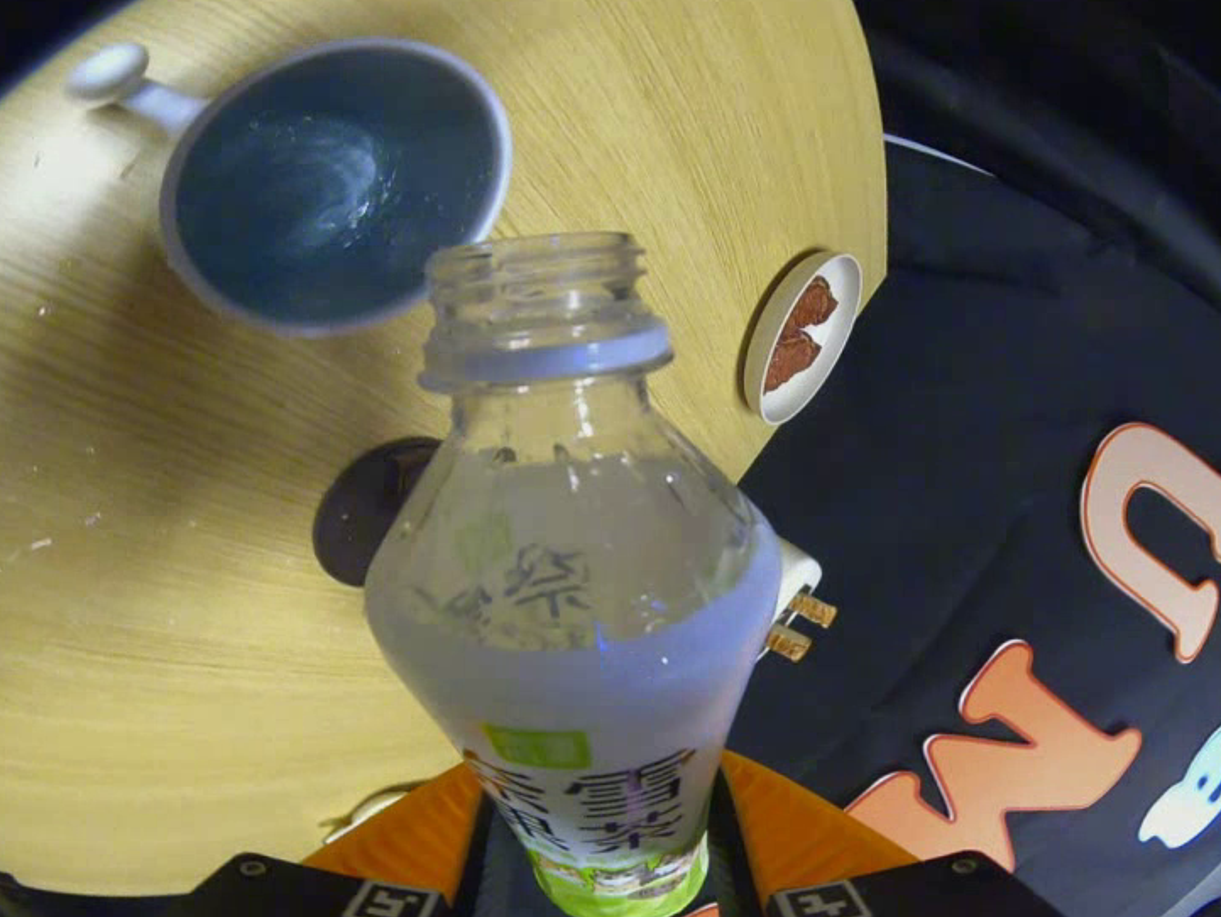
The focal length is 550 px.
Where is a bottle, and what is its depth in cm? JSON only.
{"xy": [574, 572], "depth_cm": 6.8}
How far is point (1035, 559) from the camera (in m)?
0.500
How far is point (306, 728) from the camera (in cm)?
35.6
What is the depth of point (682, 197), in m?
0.292
